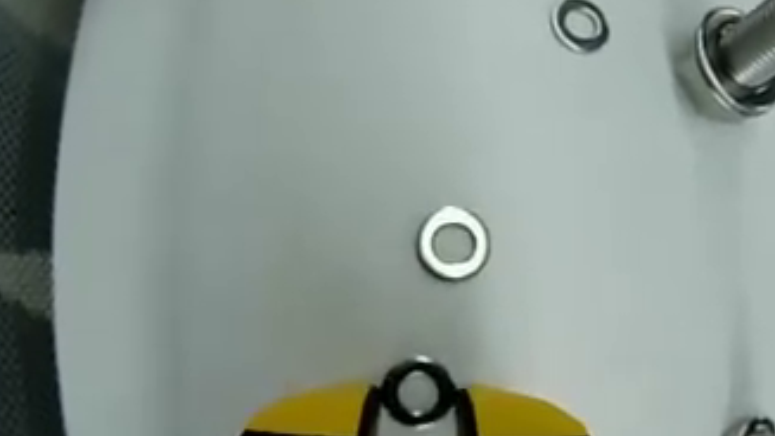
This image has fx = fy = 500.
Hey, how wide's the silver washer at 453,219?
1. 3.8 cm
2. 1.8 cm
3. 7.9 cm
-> 2
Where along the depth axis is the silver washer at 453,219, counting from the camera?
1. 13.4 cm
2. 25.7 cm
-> 1
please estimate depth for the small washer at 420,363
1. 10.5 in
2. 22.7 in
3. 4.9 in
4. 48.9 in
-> 3
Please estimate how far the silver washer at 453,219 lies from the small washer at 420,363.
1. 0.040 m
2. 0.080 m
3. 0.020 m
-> 1
